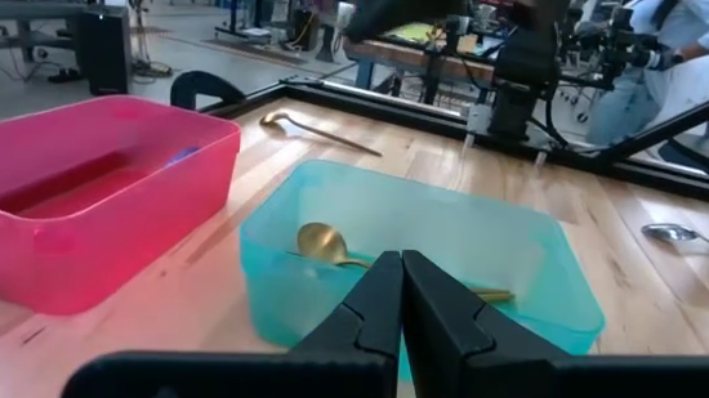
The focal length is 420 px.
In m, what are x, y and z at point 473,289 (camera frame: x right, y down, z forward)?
(0.089, 0.067, 0.309)

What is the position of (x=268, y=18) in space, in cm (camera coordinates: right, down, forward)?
(-119.2, -252.3, 585.1)

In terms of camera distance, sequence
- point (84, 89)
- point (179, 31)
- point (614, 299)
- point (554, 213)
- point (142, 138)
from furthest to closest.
point (179, 31) > point (84, 89) > point (554, 213) > point (142, 138) > point (614, 299)

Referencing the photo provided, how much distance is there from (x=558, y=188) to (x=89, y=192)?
1.688 feet

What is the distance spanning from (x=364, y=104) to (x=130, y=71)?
3217mm

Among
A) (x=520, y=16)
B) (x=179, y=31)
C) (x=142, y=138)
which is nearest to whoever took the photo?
(x=520, y=16)

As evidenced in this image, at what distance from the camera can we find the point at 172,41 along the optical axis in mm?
4794

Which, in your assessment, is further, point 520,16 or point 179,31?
point 179,31

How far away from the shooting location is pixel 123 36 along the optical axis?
3039 mm

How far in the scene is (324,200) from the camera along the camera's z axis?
0.320 metres

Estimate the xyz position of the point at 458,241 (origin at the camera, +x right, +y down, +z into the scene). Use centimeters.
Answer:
(7.9, 3.2, 31.4)

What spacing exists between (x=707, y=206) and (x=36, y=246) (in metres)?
0.734

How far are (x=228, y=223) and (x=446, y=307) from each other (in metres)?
0.295

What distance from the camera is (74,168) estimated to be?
34.5 centimetres

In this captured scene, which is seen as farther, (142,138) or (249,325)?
(142,138)

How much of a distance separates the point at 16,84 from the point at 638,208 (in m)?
3.822

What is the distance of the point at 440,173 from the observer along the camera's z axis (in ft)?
1.684

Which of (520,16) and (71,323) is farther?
(520,16)

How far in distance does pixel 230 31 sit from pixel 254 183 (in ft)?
18.286

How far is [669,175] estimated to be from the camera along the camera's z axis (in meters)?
0.596

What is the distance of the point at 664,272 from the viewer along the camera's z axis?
0.378 m

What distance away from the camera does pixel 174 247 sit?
0.302m

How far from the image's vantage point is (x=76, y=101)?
2.939 meters
